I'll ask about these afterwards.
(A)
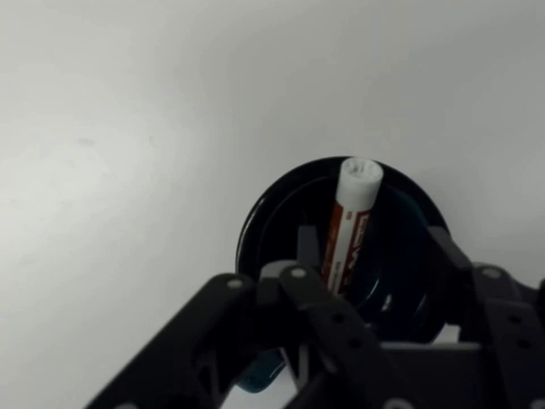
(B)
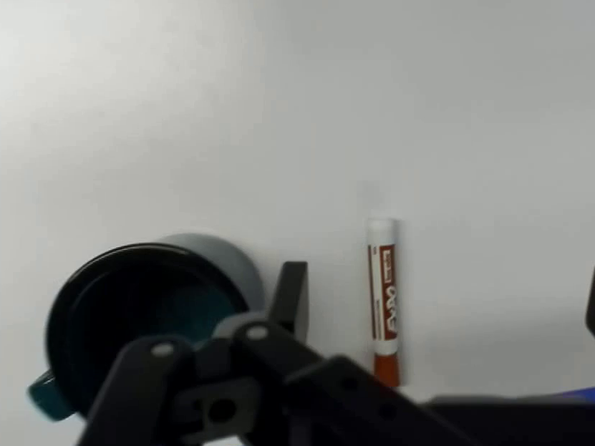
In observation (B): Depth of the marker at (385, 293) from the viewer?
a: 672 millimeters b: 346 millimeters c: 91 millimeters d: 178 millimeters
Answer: b
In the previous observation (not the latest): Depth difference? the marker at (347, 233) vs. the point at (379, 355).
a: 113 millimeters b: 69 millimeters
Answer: a
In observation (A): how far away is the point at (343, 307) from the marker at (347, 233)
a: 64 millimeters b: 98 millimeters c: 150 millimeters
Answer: b
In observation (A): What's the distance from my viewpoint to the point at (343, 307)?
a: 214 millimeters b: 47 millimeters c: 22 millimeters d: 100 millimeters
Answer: d
